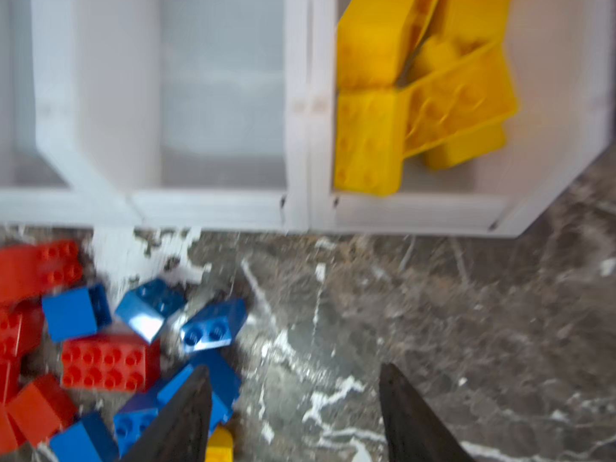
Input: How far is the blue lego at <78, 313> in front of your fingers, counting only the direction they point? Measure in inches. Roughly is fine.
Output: ~4in
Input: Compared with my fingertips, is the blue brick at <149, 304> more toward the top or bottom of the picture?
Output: top
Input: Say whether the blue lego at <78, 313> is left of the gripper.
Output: yes
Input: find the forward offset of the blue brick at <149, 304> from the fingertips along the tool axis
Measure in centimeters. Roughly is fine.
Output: ~8cm
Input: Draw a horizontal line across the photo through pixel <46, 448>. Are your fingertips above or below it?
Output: above
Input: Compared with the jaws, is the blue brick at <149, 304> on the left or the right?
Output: left
